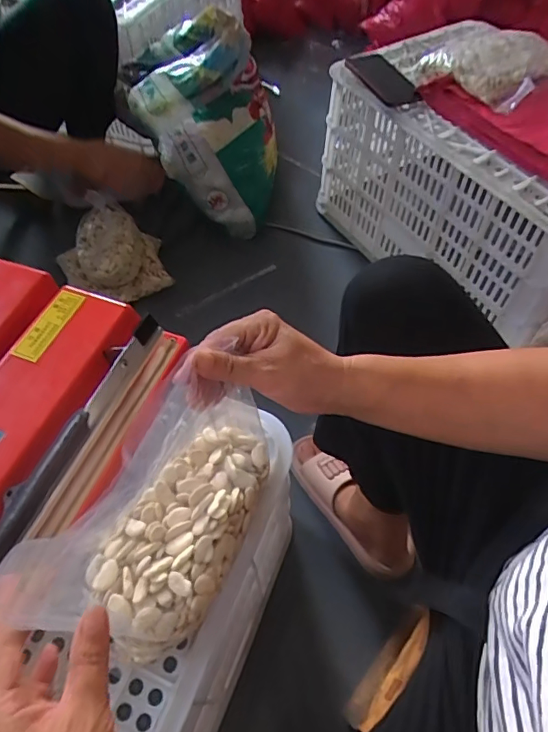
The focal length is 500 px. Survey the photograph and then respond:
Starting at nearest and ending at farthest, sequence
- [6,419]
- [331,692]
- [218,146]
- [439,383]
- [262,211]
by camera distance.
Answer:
[439,383]
[6,419]
[331,692]
[218,146]
[262,211]

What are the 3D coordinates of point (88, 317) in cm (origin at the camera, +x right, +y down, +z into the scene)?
(-19.1, -5.0, 51.6)

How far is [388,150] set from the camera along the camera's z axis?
1.02 metres

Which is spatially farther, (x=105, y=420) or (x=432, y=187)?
(x=432, y=187)

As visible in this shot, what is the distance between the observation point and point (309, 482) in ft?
2.65

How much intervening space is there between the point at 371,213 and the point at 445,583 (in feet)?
2.70

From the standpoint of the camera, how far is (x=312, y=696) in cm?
70.9

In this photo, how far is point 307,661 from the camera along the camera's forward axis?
2.401 ft

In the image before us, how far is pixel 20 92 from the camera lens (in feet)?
3.37

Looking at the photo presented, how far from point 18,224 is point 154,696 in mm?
1068

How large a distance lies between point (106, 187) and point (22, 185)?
0.24m

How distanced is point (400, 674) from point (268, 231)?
91.8cm

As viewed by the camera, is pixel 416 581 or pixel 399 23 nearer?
pixel 416 581

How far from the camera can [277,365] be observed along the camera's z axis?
1.174ft

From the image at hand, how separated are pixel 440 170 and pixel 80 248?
70.2 centimetres

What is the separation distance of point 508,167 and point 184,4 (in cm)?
86.8

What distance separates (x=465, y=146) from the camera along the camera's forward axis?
0.84m

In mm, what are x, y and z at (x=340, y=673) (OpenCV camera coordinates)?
(96, 440, 722)

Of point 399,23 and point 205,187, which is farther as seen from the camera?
point 399,23

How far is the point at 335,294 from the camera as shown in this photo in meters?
1.18

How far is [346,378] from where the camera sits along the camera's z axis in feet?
1.22

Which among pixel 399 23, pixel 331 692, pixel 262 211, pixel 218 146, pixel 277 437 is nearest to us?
pixel 277 437

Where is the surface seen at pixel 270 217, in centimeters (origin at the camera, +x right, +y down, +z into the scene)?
(-0.8, -34.6, 116.6)
